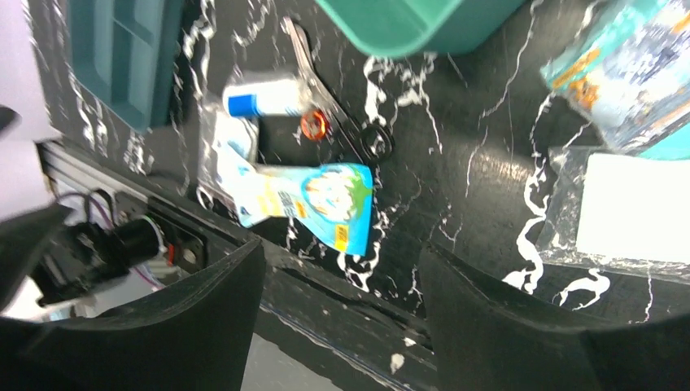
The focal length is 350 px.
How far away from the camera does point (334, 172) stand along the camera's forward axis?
11.90 inches

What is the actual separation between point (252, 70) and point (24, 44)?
0.467 m

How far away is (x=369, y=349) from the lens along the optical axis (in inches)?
14.83

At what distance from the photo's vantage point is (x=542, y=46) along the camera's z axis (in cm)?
21.7

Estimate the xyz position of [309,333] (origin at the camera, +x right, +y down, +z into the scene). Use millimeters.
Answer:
(-42, 158, 415)

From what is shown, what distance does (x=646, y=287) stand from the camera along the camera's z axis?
0.229m

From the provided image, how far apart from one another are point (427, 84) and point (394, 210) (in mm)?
107

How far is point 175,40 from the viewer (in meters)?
0.368

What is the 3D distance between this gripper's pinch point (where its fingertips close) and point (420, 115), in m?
0.157

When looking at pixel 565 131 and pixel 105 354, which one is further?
pixel 565 131

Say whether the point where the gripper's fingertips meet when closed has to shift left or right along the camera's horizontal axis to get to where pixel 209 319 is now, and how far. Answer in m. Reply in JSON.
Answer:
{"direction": "left", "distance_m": 0.032}

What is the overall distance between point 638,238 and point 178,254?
1.670 feet

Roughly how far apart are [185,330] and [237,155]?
282mm

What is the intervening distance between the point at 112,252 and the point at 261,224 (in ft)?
0.637

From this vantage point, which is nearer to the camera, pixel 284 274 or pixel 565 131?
pixel 565 131

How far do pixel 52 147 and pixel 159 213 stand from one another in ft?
0.993

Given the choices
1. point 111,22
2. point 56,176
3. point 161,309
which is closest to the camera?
point 161,309

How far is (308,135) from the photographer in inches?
12.46

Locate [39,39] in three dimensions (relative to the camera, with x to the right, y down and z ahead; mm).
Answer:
(-451, -235, 514)

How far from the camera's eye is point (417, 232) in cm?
30.1

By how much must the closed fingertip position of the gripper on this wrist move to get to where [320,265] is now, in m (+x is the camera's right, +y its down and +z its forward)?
(-0.025, 0.051, 0.223)

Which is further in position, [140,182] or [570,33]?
[140,182]

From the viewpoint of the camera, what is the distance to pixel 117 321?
0.061 metres

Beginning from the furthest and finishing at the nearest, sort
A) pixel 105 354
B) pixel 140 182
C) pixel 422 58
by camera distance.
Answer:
pixel 140 182 > pixel 422 58 > pixel 105 354

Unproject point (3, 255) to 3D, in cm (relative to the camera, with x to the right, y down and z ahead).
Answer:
(-19.7, 3.2, 20.1)

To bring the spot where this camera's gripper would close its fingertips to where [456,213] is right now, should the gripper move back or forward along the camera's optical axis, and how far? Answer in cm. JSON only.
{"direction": "forward", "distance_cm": 13.0}

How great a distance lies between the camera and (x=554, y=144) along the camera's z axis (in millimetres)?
230
